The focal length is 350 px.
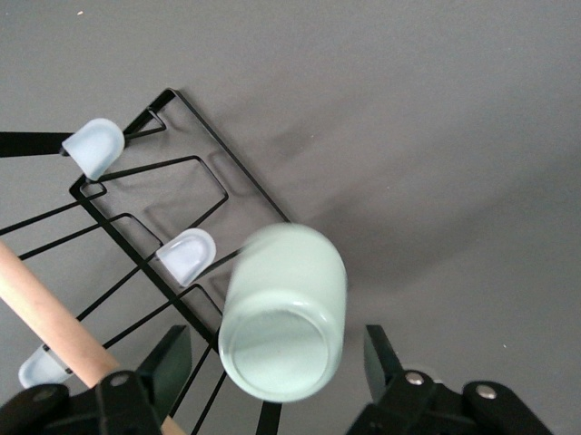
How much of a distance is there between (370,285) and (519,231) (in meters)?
0.134

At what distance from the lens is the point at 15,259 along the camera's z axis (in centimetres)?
14.5

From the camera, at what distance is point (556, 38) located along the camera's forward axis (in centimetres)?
26.4

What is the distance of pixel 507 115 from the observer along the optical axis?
0.278 m

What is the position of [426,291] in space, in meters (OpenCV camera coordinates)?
(0.119, 0.065, 0.312)

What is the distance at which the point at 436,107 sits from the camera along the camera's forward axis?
280 millimetres

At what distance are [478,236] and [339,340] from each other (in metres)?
0.195

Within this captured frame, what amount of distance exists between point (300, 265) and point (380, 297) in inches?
6.27

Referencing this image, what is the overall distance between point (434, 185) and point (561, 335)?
0.597ft

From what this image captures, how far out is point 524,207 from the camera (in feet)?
0.956

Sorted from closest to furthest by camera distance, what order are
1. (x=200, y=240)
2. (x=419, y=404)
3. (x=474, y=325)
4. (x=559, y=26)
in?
(x=419, y=404) < (x=200, y=240) < (x=559, y=26) < (x=474, y=325)

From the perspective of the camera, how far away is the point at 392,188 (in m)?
0.295

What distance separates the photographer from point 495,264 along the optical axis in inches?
11.92

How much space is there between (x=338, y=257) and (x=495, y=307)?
18.7 cm

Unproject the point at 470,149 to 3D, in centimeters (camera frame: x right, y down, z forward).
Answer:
(14.5, -5.6, 28.5)

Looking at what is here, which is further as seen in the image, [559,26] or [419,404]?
[559,26]

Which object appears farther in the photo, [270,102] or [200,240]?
[270,102]

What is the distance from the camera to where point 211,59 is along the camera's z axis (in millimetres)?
283

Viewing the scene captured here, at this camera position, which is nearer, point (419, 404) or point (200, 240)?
point (419, 404)

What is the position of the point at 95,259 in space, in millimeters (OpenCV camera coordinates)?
(-184, 38, 326)

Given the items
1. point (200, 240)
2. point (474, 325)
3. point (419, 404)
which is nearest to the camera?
point (419, 404)

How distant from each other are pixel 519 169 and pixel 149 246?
0.326 metres

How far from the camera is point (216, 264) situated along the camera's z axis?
0.292 metres
